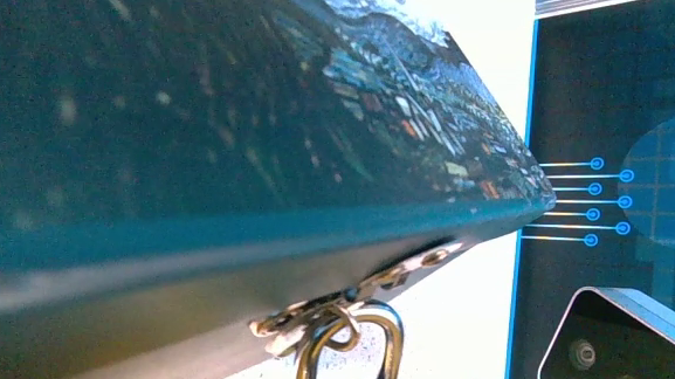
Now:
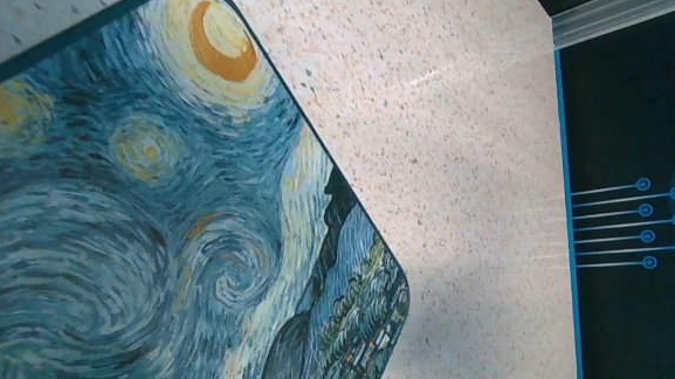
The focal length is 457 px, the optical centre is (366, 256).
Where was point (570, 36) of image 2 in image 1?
[551, 7]
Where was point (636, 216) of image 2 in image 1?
[586, 194]
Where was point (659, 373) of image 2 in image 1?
hidden
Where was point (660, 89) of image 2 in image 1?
[627, 72]
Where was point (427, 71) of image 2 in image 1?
out of view
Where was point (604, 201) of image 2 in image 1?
[558, 176]
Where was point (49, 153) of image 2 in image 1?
out of view
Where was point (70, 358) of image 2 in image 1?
out of view
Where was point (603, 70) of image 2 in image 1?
[576, 46]
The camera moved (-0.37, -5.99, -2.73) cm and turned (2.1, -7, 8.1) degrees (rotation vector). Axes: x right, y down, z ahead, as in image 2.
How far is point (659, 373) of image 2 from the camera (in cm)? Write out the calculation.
In image 1: hidden, so can't triangulate
Depth by eye ~ 61.9 cm
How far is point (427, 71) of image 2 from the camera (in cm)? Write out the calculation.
In image 1: out of view, so can't triangulate
Depth by eye ~ 35.4 cm
